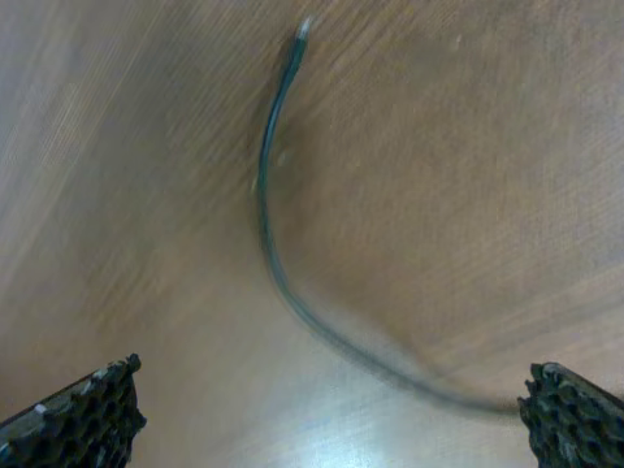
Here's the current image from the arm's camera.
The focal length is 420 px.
- lens-to-blurred charger seen at (272, 247) distance: 267 millimetres
- farthest of the surface at (377, 207) and the surface at (51, 336): The surface at (51, 336)
- the blurred charger seen at (272, 247) ↔ the surface at (384, 229) distance: 75 millimetres
